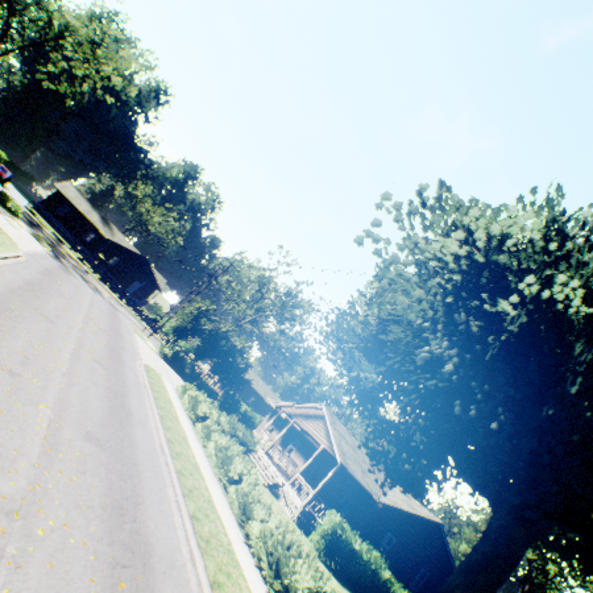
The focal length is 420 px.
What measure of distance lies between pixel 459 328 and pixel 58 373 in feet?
39.0

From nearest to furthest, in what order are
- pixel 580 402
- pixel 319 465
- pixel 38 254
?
pixel 580 402 → pixel 38 254 → pixel 319 465

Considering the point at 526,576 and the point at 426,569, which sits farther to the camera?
the point at 526,576

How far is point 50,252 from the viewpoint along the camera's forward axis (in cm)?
3650

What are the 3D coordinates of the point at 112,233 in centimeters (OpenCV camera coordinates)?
(-2937, -990, 7058)

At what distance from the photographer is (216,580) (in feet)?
31.7

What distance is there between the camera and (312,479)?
37307 millimetres

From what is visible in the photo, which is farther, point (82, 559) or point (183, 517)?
point (183, 517)

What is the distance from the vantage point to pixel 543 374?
1053 cm

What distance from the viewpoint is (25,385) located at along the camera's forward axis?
10443 millimetres

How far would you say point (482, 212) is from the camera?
12.0 meters

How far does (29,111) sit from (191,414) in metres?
80.0

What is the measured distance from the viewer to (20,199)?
186ft

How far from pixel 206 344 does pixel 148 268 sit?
94.8 feet

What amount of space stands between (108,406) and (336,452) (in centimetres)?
1627

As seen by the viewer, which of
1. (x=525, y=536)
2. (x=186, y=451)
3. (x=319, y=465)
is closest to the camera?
(x=525, y=536)

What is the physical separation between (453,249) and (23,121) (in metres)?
94.3

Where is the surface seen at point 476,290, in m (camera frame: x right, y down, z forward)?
(5.39, -0.15, 12.25)

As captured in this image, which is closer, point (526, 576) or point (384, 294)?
point (384, 294)

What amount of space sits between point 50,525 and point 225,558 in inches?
236

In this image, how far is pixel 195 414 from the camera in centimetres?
2477

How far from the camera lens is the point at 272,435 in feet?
140

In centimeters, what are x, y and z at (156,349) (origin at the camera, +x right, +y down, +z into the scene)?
(-1322, 520, 4105)
